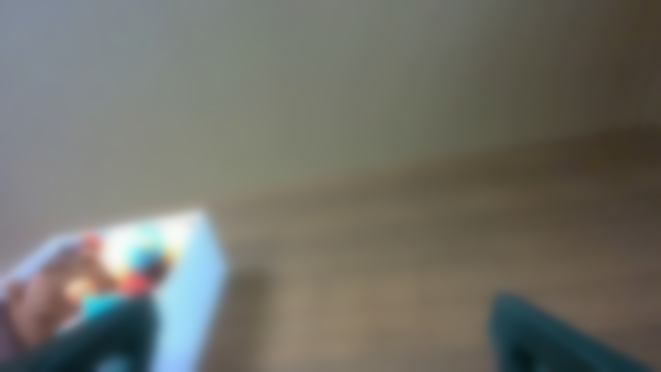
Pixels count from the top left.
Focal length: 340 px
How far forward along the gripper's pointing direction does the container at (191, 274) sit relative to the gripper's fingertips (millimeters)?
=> Close to 189 millimetres.
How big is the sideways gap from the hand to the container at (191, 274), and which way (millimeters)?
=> Looks like 135 millimetres left.
